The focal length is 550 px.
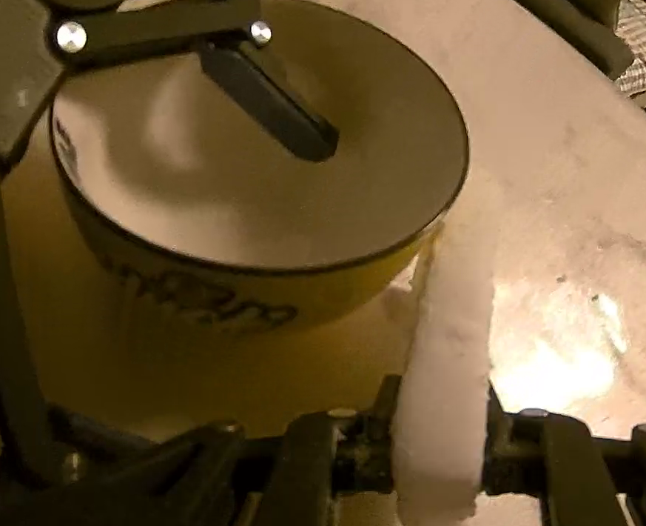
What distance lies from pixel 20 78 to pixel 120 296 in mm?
90

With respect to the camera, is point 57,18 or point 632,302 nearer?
point 57,18

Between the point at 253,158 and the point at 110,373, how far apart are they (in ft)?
0.287

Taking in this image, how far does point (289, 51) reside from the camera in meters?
0.192

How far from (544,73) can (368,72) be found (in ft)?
0.759

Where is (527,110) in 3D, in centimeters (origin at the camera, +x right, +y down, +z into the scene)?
(12.6, -9.7, 32.1)

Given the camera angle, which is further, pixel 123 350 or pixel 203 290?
pixel 123 350

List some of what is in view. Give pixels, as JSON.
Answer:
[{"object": "white foam sponge", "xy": [445, 396]}, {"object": "bowl", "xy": [249, 234]}]

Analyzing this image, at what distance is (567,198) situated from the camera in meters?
0.285

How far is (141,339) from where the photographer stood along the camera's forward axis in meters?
0.175

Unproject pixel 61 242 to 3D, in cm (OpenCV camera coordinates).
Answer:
(-9.5, -0.7, 18.2)

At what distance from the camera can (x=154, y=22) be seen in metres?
0.133

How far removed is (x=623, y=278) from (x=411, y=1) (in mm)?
231

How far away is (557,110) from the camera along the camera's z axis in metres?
0.333

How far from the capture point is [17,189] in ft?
0.609

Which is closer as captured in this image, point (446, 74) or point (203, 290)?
point (203, 290)

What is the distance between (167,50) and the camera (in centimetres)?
14.1

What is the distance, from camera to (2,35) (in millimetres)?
105
